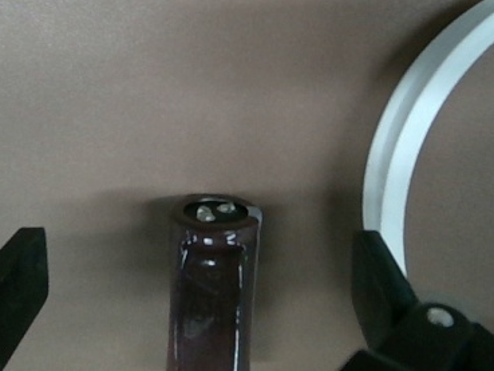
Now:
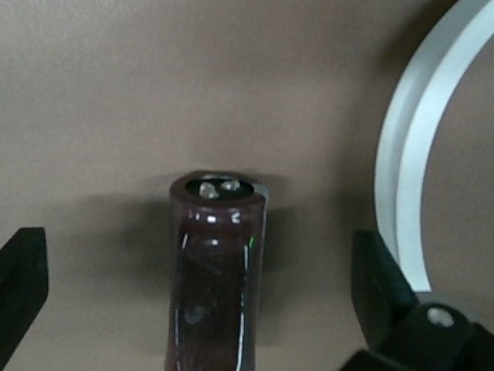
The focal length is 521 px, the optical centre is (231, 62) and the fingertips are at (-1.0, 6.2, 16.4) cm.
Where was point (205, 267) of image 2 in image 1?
[202, 287]
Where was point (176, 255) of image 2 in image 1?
[174, 273]
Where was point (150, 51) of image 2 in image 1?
[151, 82]
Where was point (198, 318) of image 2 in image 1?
[196, 333]
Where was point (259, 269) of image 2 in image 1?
[253, 284]
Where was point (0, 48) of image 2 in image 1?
[10, 79]
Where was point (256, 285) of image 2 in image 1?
[251, 299]
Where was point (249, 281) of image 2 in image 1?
[244, 298]
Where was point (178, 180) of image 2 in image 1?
[178, 199]
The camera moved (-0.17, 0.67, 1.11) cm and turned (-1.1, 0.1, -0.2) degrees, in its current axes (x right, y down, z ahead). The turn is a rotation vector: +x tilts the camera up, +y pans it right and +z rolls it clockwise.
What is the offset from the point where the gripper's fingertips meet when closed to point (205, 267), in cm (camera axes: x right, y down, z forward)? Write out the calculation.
Match in image 1: (202, 287)
Lens distortion: small
Corrected for the turn = (202, 287) rotated by (1.1, -0.1, 0.2) degrees = (201, 275)
Disparity in y = 275 − 267 = 8 px, too small to triangulate
Estimated depth ≈ 15.1 cm
Right of the camera = (x − centre x) × depth ÷ focal length = (205 − 231) × 15.1 ÷ 521 = -0.8 cm
Down from the camera = (y − centre y) × depth ÷ focal length = (267 − 62) × 15.1 ÷ 521 = 5.9 cm
From the fingertips = (right, down, depth) − fingertips = (-0.8, 5.9, 15.1) − (-1.0, 6.2, 16.4) = (0.2, -0.3, -1.3) cm
Between the fingers? yes
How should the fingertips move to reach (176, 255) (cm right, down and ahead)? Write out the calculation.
Match in image 1: (174, 273)
Lens distortion: small
Corrected for the turn = (174, 273) rotated by (1.1, -0.1, 0.2) degrees = (173, 261)
Disparity in y = 261 − 255 = 6 px, too small to triangulate
Estimated depth ≈ 15.4 cm
Right of the camera = (x − centre x) × depth ÷ focal length = (176 − 231) × 15.4 ÷ 521 = -1.6 cm
Down from the camera = (y − centre y) × depth ÷ focal length = (255 − 62) × 15.4 ÷ 521 = 5.7 cm
From the fingertips = (right, down, depth) − fingertips = (-1.6, 5.7, 15.4) − (-1.0, 6.2, 16.4) = (-0.6, -0.5, -1.0) cm
Between the fingers? yes
